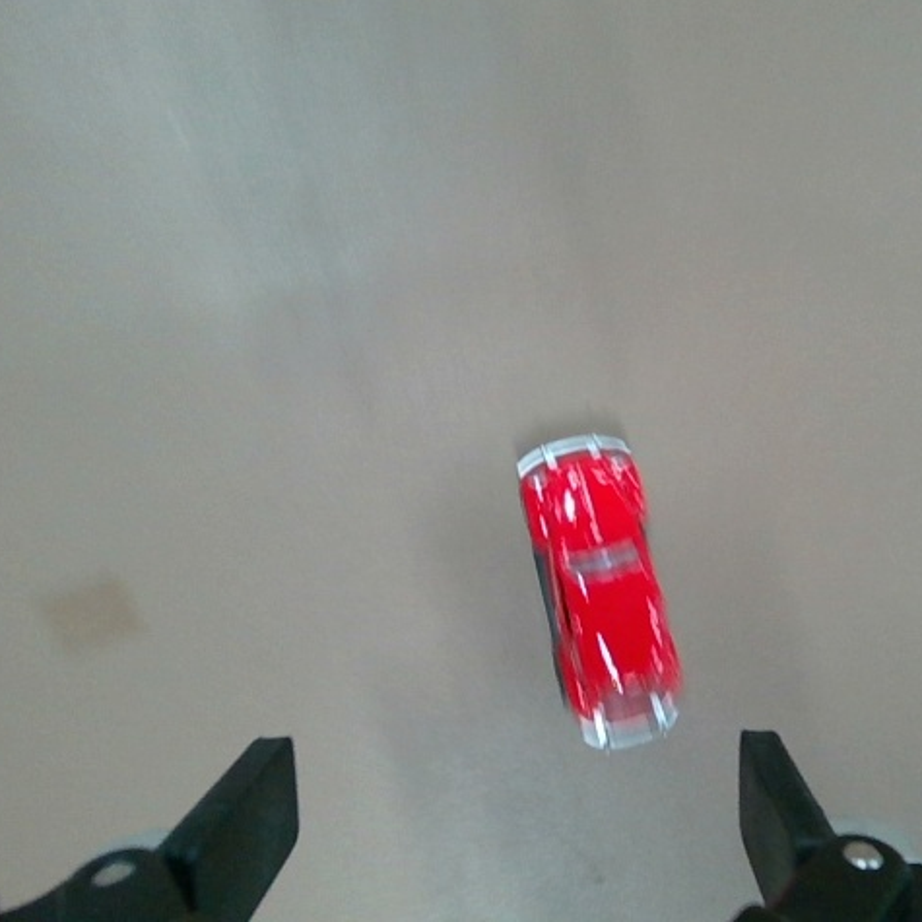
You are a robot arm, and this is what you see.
> What forward distance along the gripper's pointing direction separates the fingertips from the car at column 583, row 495?
~11.3 cm
> teleop check: sideways distance from claw to the car?
1.5 cm to the right
> Which direction, up or down in its own view, must the hand go to point right at the car?
up
